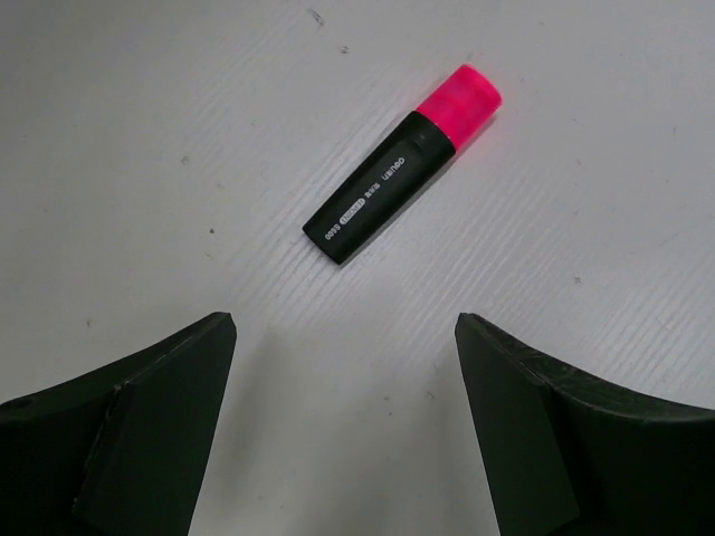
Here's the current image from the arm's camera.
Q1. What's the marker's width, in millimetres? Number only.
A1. 26

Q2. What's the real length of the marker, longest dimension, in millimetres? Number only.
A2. 104

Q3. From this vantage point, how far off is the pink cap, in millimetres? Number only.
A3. 190

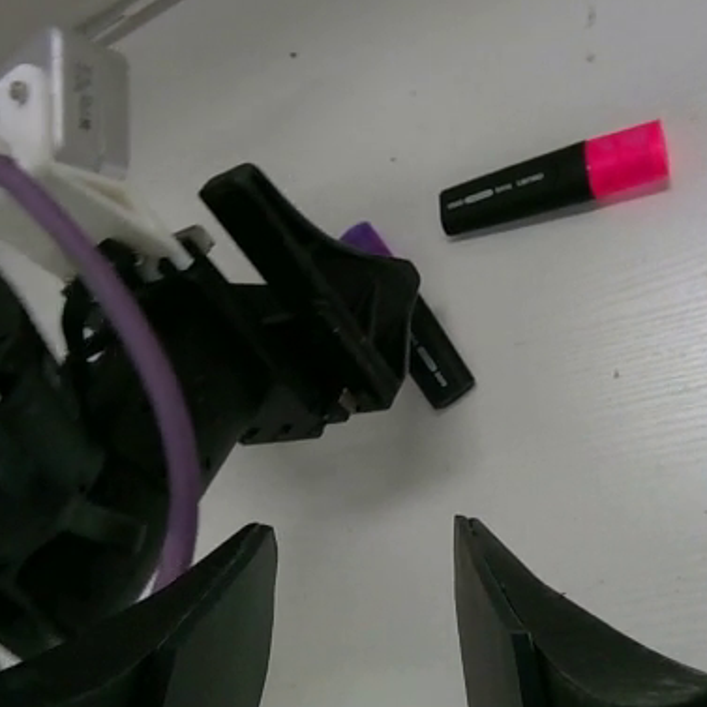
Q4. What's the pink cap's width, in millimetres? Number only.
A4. 33

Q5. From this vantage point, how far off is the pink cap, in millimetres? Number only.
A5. 314

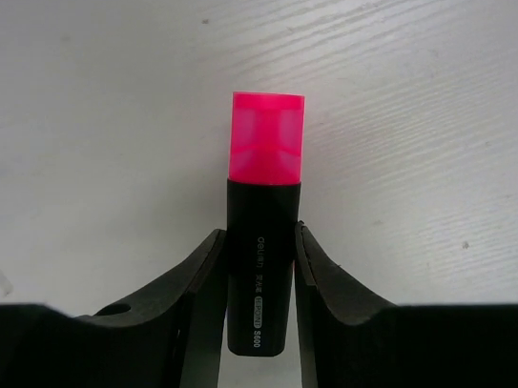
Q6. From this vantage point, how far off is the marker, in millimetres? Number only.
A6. 135

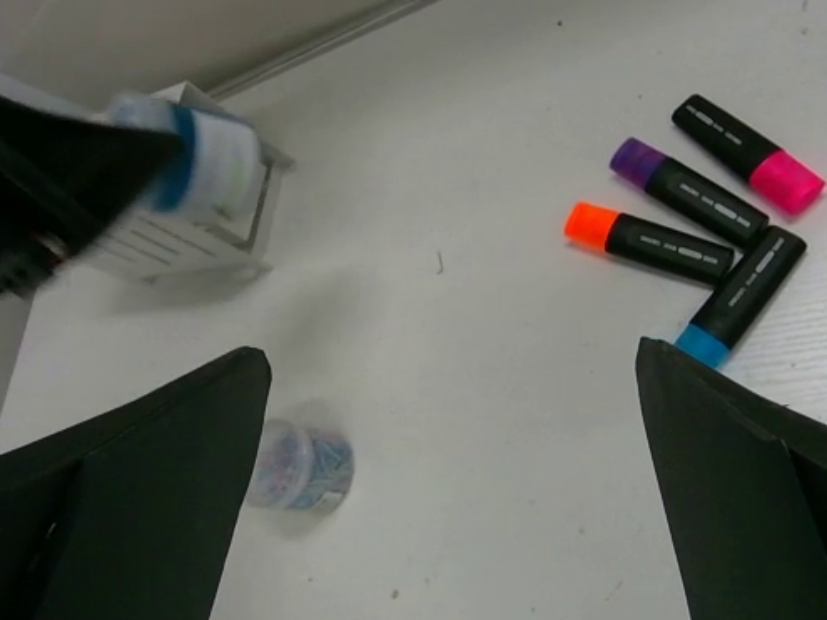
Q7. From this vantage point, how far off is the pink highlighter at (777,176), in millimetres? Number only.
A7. 370

